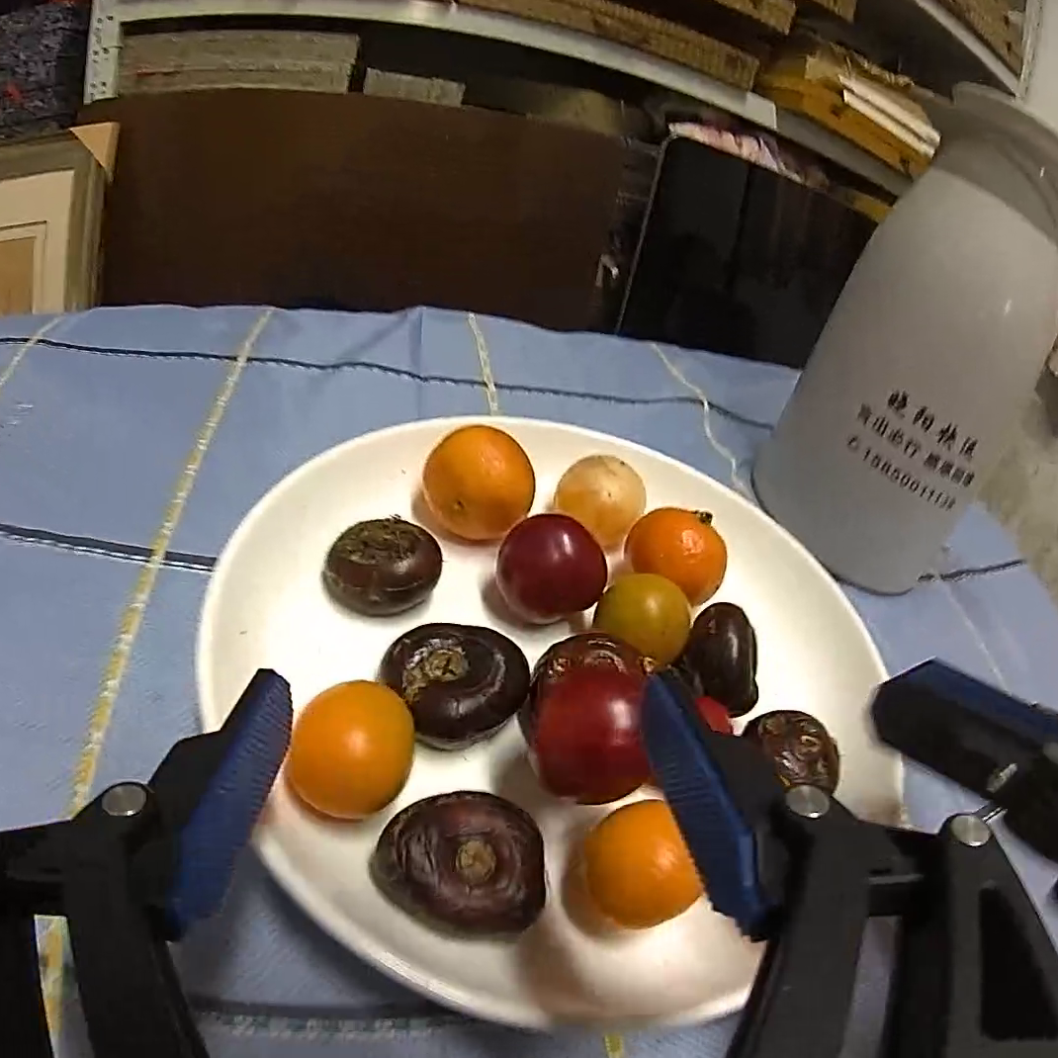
Which way the dark red round fruit at (548, 565) moves to reach the orange fruit at (350, 756), left or right in the image: left.
Which way the white oval plate at (267, 609) moves to reach the dark red round fruit at (548, 565), left or right in the image: right.
the depth move for the dark red round fruit at (548, 565) to reach the orange fruit at (350, 756), relative to the camera, is closer
The way the dark red round fruit at (548, 565) must go, vertically in the frame, to land at the orange fruit at (350, 756) is down.
